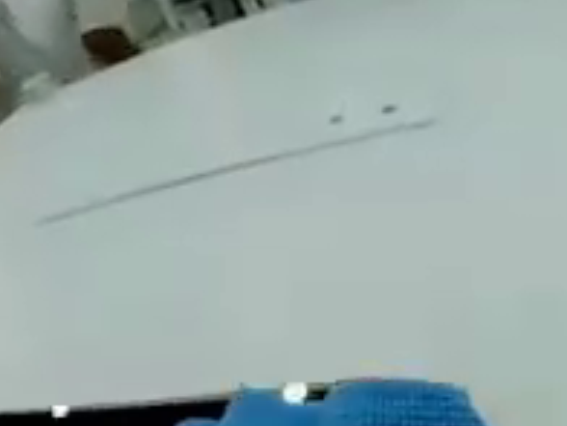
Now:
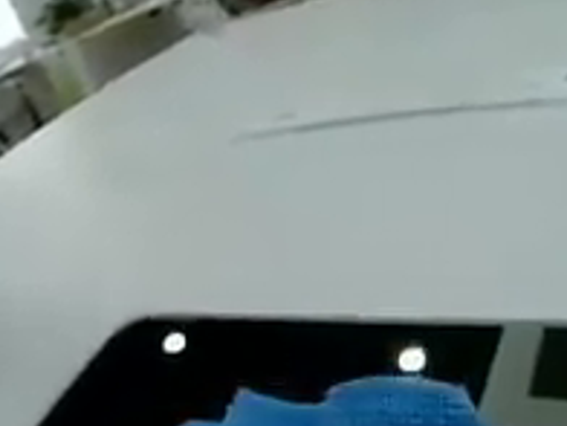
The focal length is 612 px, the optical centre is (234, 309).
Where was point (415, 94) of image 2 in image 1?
[200, 153]
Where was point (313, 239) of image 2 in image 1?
[85, 321]
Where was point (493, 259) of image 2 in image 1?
[235, 323]
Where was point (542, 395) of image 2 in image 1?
out of view
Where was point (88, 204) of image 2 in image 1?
out of view
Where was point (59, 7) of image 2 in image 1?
out of view
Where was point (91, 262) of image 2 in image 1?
out of view
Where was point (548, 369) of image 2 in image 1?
out of view
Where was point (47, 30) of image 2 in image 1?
out of view
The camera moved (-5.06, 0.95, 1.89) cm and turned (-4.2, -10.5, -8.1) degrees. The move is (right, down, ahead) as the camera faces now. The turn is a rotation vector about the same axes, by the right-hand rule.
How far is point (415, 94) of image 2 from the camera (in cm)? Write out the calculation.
In image 1: (200, 153)
Lens distortion: too large to triangulate
Estimated depth ~ 36.6 cm
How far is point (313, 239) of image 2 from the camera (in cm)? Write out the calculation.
In image 1: (85, 321)
Lens distortion: small
Without the rotation = (85, 321) rotated by (4.2, 10.5, 8.1) degrees = (202, 264)
Disparity in x = 202 - 313 = -111 px
Pixels from centre = 202 - 234 = -32 px
Depth = (focal length * move right - pixels from centre * move ahead) / disparity = (612 * (-5.06) - (-32) * 1.89) / (-111) = (-3096.72 - (-60.48)) / (-111) = -3036.24 / (-111) = 27.4 cm
